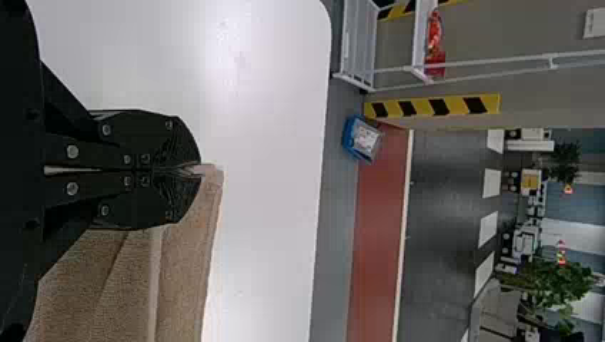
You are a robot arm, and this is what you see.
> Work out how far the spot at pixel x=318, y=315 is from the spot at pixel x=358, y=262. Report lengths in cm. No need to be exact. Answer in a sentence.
Measured point to point, the spot at pixel x=318, y=315 and the spot at pixel x=358, y=262 are 53 centimetres apart.
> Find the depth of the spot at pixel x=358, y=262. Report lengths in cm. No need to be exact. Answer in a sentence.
The distance from the camera to the spot at pixel x=358, y=262 is 229 centimetres.
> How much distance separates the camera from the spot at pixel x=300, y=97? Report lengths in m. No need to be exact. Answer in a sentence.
From the lens, the spot at pixel x=300, y=97 is about 0.41 metres away.
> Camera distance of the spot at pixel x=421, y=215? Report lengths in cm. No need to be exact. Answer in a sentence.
The depth of the spot at pixel x=421, y=215 is 326 centimetres.
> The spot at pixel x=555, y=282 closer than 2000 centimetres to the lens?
yes
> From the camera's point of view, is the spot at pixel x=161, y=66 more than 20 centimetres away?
yes
